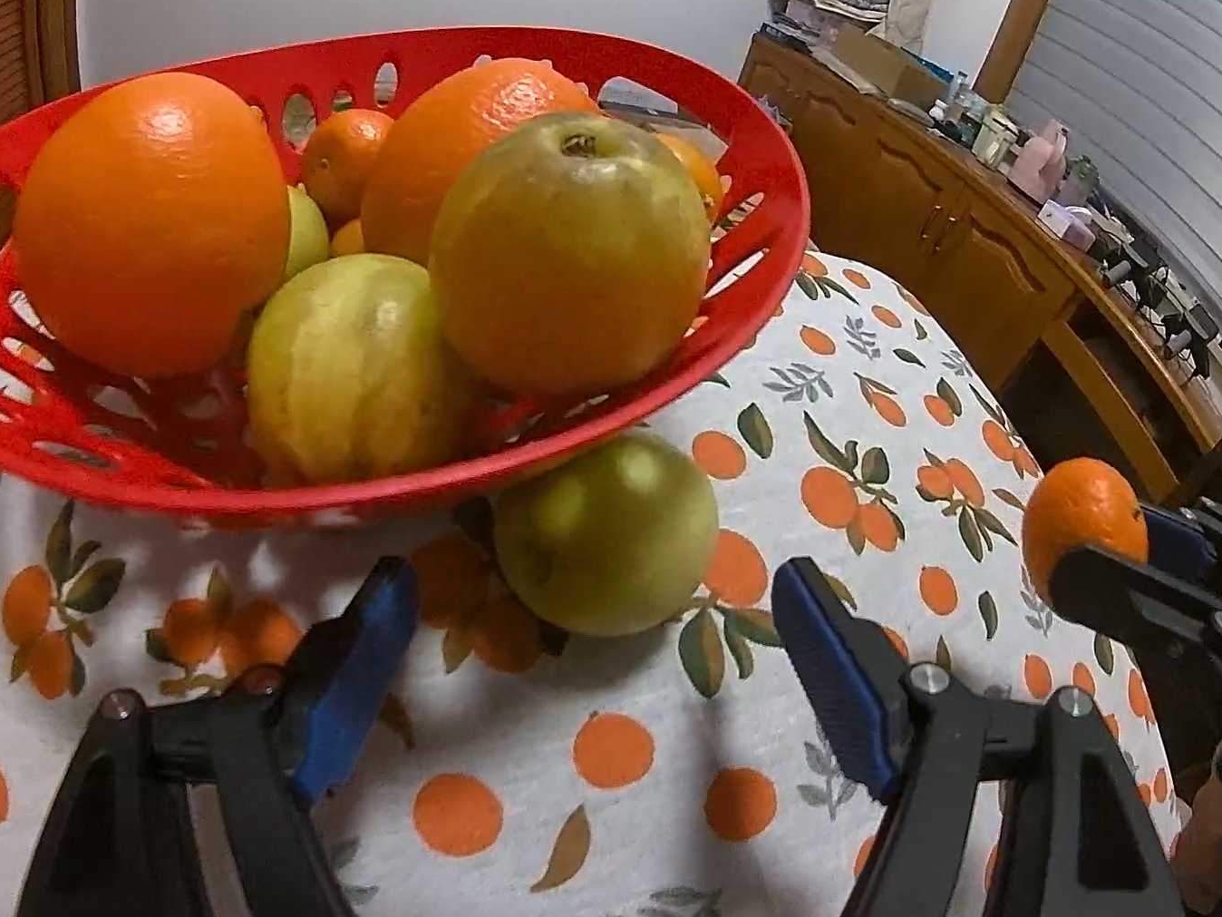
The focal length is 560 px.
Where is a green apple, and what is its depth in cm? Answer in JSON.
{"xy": [603, 544], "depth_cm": 10.9}
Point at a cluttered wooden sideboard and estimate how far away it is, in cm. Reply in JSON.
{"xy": [910, 205], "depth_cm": 122.3}
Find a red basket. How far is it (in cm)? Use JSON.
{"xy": [150, 430], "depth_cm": 11.6}
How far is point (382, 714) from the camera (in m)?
0.113
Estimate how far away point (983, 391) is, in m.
0.271
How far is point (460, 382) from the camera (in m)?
0.126
